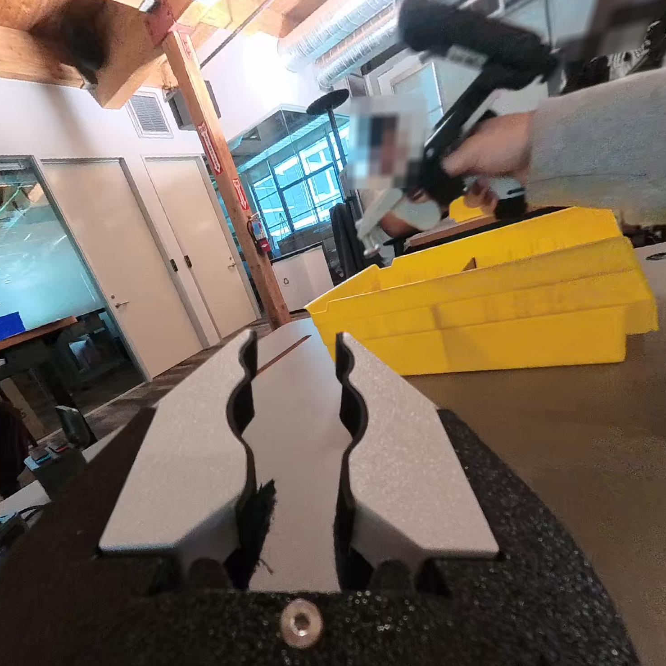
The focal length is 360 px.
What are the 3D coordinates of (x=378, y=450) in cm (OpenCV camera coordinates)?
(1.0, 2.7, 8.1)

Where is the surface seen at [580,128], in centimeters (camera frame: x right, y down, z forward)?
(17.3, -14.2, 29.8)

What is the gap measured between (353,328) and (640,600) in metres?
0.299

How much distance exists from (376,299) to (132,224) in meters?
4.616

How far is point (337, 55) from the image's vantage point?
16.580ft

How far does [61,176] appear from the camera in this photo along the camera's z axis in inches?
140.35

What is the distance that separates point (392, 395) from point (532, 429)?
0.212 meters

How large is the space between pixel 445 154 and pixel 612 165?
0.116 m

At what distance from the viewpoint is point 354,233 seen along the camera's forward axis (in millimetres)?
2222

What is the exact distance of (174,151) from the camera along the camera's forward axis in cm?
474.9

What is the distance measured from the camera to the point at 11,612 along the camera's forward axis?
0.147 ft

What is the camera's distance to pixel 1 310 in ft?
9.642

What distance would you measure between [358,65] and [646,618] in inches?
247.39

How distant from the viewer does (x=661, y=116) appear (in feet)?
0.900

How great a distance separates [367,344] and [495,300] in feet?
0.438

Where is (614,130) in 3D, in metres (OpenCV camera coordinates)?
(0.189, -0.135, 0.288)

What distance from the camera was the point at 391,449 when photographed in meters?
0.082

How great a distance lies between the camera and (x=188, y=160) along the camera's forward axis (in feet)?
16.267
